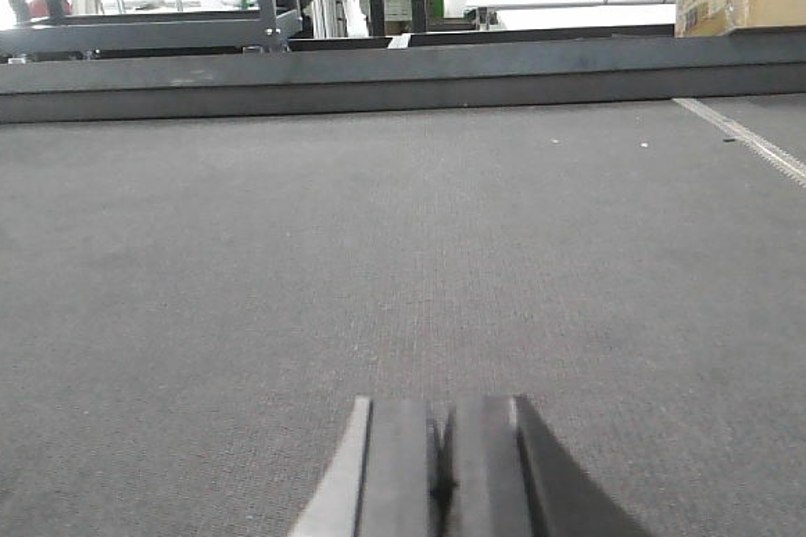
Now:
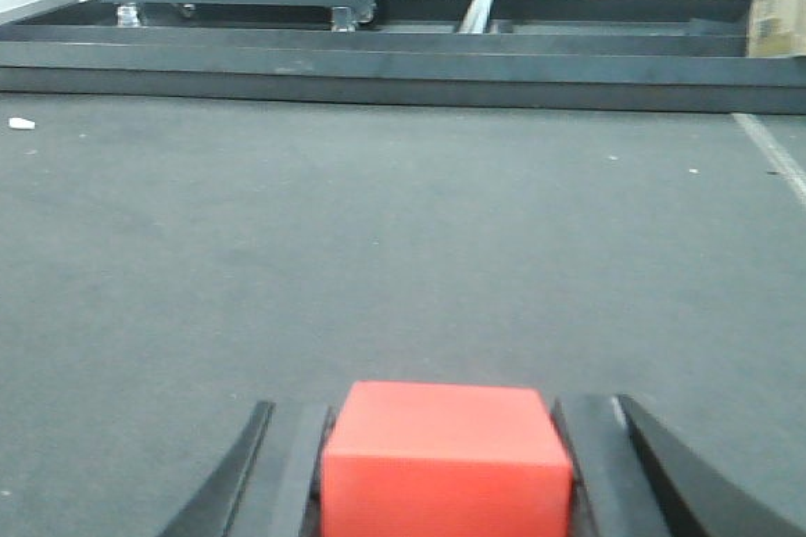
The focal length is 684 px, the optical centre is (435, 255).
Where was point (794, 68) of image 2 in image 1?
[729, 46]
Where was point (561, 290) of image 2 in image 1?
[517, 261]
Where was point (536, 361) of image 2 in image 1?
[497, 335]
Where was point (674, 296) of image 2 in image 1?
[652, 256]
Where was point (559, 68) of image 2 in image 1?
[487, 61]
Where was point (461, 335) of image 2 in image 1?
[399, 316]
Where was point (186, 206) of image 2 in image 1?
[53, 216]
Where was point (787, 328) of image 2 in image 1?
[791, 275]
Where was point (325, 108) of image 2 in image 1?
[231, 122]
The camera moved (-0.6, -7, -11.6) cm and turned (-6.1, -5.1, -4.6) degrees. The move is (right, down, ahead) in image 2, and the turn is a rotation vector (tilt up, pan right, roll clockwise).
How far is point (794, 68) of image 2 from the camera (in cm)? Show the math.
Match in image 1: (729, 46)
Lens distortion: small
With the camera's turn undone = (729, 46) rotated by (6.1, 5.1, 4.6) degrees = (838, -19)
Parallax in y = -19 − 68 = -87 px
Pixels from centre = -19 − 255 = -274 px
Depth = (focal length × move down − pixels from centre × move ahead) ÷ parallax = (684 × (-7) − (-274) × (-11.6)) ÷ (-87) = (-4788 − 3178.4) ÷ (-87) = -7966.4 ÷ (-87) = 91.6 cm
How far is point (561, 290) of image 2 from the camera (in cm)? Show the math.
Match in image 1: (517, 261)
Lens distortion: small
With the camera's turn undone = (517, 261) rotated by (6.1, 5.1, 4.6) degrees = (582, 197)
Parallax in y = 197 − 290 = -93 px
Pixels from centre = 197 − 255 = -58 px
Depth = (focal length × move down − pixels from centre × move ahead) ÷ parallax = (684 × (-7) − (-58) × (-11.6)) ÷ (-93) = (-4788 − 672.8) ÷ (-93) = -5460.8 ÷ (-93) = 58.7 cm
